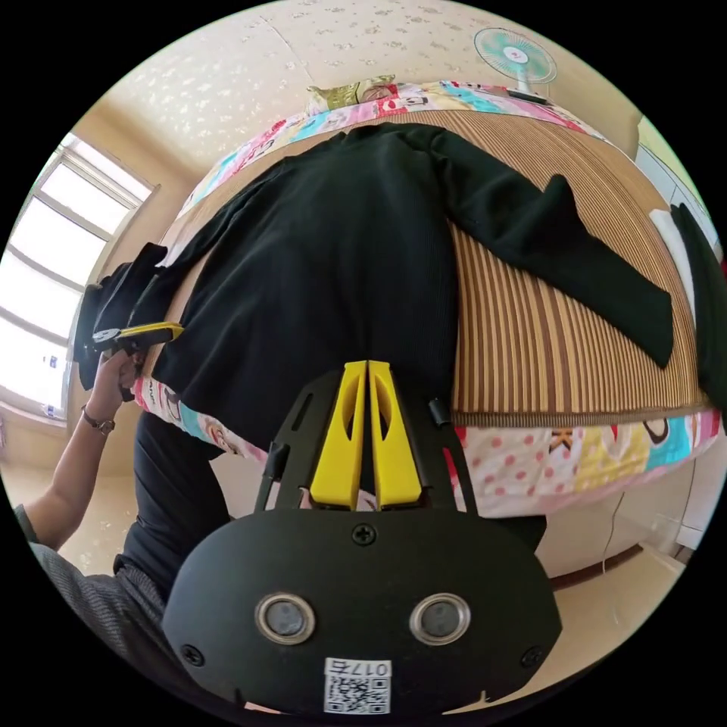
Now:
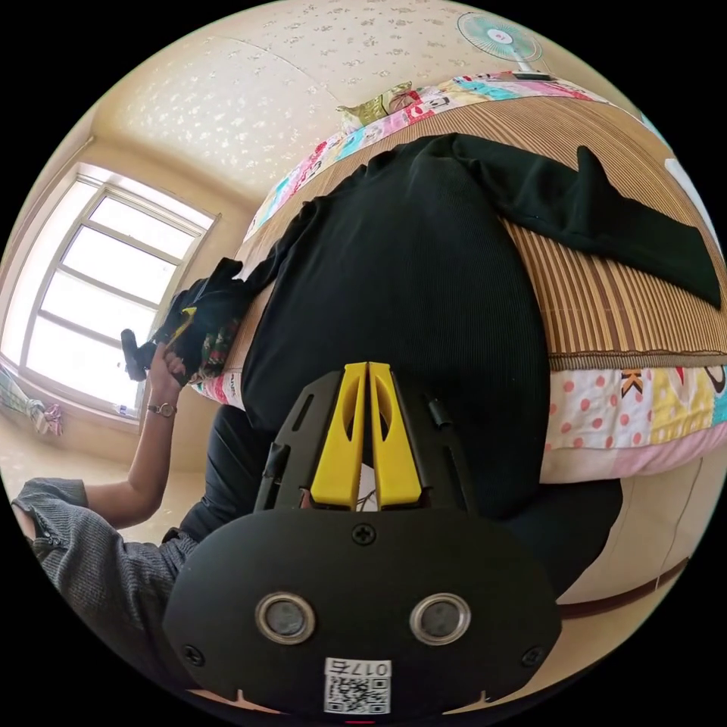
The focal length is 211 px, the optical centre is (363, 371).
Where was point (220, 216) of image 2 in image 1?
[159, 188]
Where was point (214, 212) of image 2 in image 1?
[154, 182]
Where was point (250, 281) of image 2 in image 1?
[174, 266]
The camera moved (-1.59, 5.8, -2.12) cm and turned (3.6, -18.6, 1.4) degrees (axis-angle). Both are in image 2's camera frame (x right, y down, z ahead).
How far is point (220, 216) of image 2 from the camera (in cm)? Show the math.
Same point in image 1: (159, 188)
Lens distortion: too large to triangulate
Estimated depth ≈ 163.8 cm
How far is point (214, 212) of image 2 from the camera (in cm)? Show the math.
Same point in image 1: (154, 182)
Lens distortion: too large to triangulate
Estimated depth ≈ 158.1 cm
